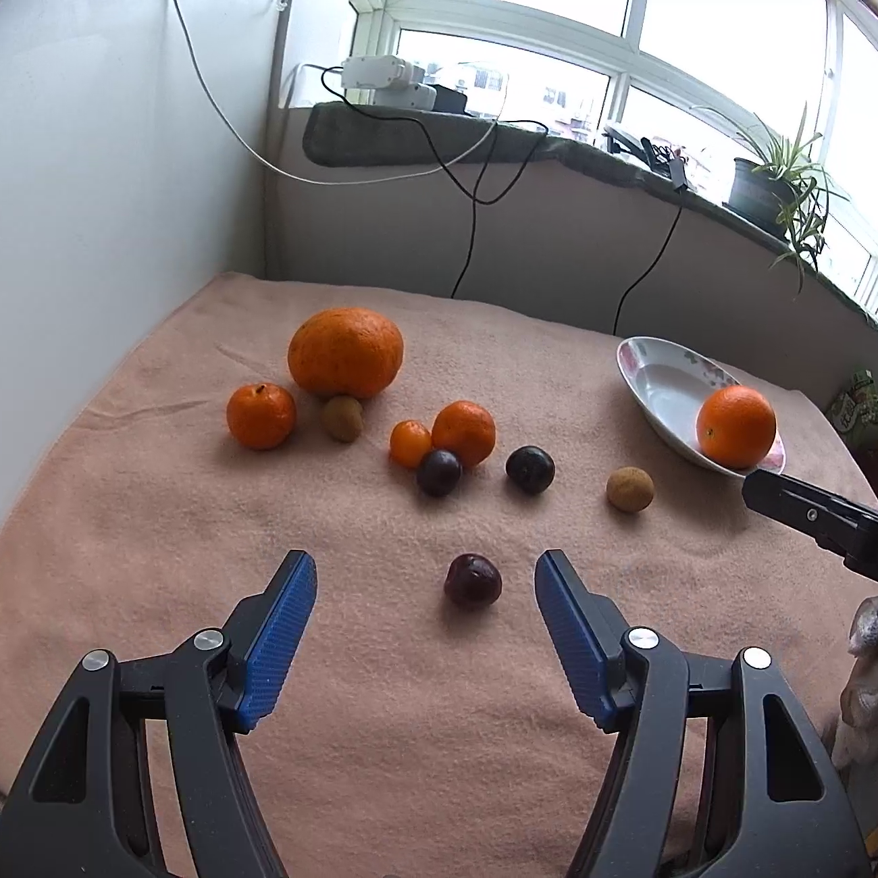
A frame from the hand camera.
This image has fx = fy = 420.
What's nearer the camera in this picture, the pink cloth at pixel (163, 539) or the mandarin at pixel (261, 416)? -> pink cloth
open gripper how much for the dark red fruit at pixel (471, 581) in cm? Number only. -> 2.5
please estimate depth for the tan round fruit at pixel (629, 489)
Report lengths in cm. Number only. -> 21.8
